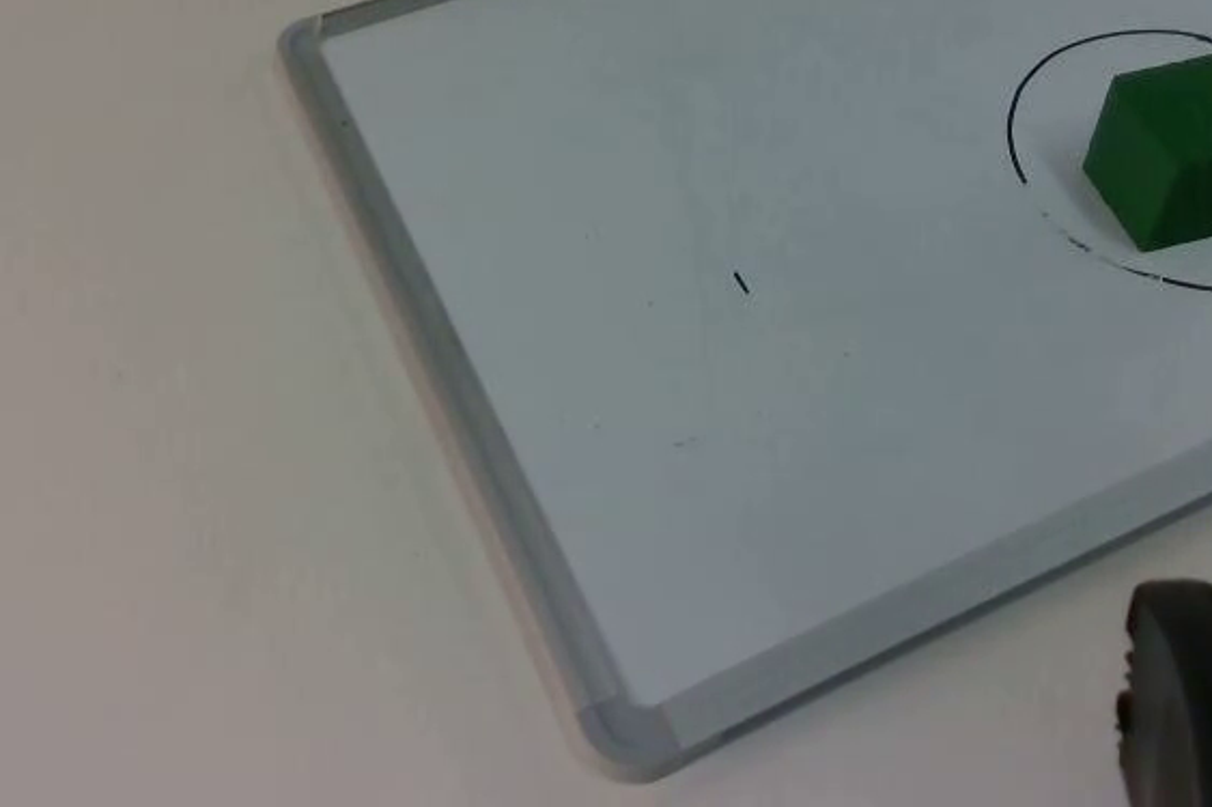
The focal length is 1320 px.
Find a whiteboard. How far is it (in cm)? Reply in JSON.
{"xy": [801, 349], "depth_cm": 48.6}
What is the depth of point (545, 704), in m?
0.402
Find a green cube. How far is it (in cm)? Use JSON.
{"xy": [1189, 151], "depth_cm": 47.8}
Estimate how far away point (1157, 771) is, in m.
0.111
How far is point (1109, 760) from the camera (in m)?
0.388
